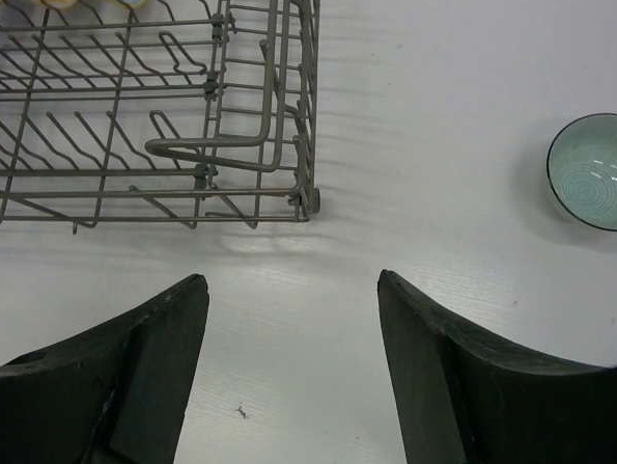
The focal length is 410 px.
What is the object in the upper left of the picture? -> It is a grey wire rack that looks like a dishwasher rack.
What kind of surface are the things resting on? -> A plain, whitish flat surface.
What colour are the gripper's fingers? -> The gripper's fingers are black.
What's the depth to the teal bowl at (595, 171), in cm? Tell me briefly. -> 40.1 centimetres.
